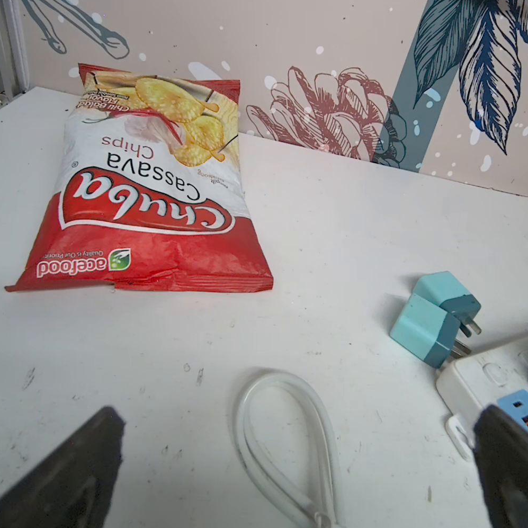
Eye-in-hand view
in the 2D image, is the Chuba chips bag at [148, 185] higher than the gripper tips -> yes
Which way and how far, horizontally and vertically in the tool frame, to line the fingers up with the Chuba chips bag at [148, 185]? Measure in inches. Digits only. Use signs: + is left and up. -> [4.9, -1.0]
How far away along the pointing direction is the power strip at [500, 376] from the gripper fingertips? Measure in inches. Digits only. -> 4.8
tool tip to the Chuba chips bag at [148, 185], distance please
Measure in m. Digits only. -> 0.259
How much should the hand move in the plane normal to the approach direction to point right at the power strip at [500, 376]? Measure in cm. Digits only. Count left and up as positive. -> [-15.1, -12.5]
